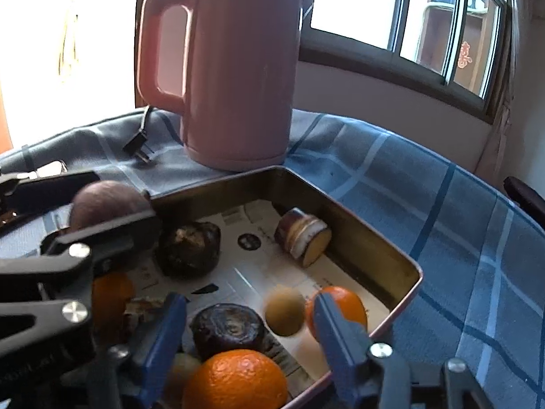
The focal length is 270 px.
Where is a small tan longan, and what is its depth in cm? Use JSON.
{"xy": [283, 314], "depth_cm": 13.9}
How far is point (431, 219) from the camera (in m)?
0.25
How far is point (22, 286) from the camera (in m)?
0.06
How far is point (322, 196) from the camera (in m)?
0.20
